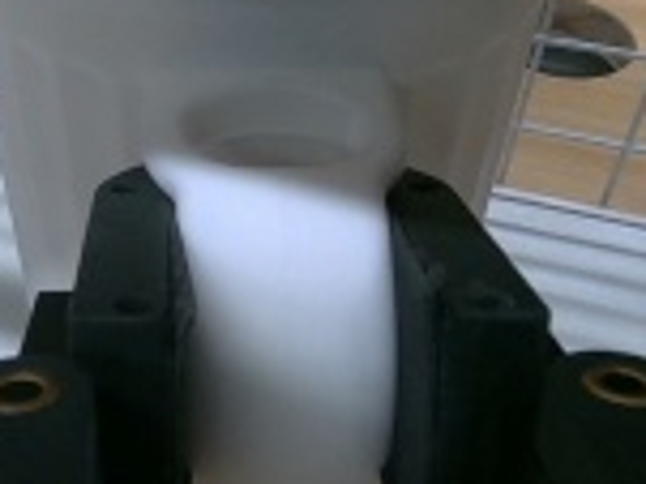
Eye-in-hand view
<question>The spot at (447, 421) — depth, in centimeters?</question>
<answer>Approx. 7.7 cm.</answer>
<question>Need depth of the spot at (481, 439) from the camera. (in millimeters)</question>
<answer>Approx. 77 mm.</answer>
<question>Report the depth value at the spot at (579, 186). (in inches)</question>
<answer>Approx. 10.7 in.</answer>
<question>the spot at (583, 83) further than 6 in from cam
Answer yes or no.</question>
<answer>Yes.</answer>
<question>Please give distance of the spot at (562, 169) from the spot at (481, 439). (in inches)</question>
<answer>Approx. 8.2 in.</answer>
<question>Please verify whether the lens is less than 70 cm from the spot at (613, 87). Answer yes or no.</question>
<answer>Yes.</answer>
